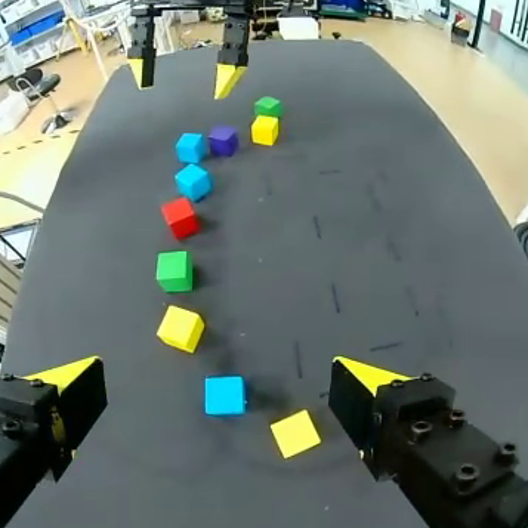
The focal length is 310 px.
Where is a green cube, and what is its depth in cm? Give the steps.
Position in the image: (175, 264)
Opposite edges: (174, 252), (174, 292)
Span in the image = 292 - 252 = 40 px
Real span ≈ 4.0 cm
Depth = focal length × real span / span in the image = 310 × 4.0 / 40 = 31.0 cm
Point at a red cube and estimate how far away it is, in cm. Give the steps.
Position in the image: (181, 218)
Opposite edges: (173, 202), (189, 235)
Span in the image = √((189 - 173)² + (235 - 202)²) = 37 px
Real span ≈ 4.2 cm
Depth = focal length × real span / span in the image = 310 × 4.2 / 37 = 35.2 cm
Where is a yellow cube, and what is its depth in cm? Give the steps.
Position in the image: (181, 329)
Opposite edges: (174, 347), (188, 311)
Span in the image = √((188 - 174)² + (347 - 311)²) = 39 px
Real span ≈ 3.4 cm
Depth = focal length × real span / span in the image = 310 × 3.4 / 39 = 27.0 cm
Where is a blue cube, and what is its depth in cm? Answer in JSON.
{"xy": [224, 389], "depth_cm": 23.2}
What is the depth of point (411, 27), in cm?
288.4
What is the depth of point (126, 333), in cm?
30.0
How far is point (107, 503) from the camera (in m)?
0.20
